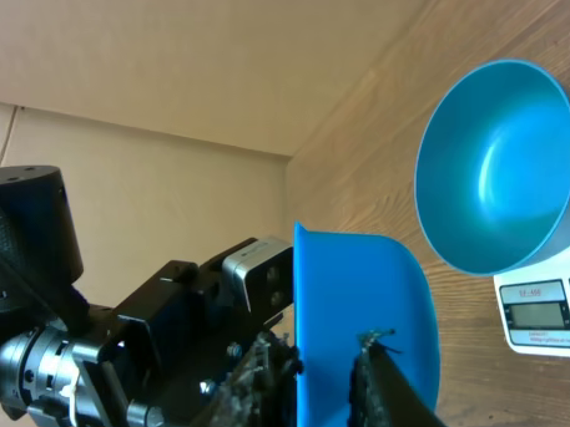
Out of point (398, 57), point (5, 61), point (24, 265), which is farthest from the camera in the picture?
point (5, 61)

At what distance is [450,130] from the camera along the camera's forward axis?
14.35 inches

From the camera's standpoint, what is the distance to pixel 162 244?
37.06 inches

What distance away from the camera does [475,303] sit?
1.390 feet

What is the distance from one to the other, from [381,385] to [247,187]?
98.4 centimetres

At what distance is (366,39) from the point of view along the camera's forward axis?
2.084 ft

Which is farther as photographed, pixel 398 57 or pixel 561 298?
pixel 398 57

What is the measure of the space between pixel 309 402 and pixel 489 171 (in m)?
0.34

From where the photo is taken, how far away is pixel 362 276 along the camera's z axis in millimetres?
119

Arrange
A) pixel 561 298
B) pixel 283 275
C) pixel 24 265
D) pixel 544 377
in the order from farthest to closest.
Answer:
pixel 544 377, pixel 561 298, pixel 283 275, pixel 24 265

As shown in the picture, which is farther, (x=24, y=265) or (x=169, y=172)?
(x=169, y=172)

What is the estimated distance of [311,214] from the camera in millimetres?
914

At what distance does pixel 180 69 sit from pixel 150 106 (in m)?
0.14

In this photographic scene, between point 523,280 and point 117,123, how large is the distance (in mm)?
821

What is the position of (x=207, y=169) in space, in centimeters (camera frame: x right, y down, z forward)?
(-18.5, -10.6, 100.5)

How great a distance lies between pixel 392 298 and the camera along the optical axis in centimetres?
11.7

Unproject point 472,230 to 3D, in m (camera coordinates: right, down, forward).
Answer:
(0.172, 0.016, 0.356)

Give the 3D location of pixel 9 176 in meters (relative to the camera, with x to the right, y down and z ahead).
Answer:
(-0.128, -0.018, 0.201)

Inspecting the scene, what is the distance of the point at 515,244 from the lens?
32.5 cm

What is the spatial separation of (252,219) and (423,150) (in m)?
0.70

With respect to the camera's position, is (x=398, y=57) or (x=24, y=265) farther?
(x=398, y=57)

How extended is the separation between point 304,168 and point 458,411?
2.146ft

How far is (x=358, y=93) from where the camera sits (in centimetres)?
74.0
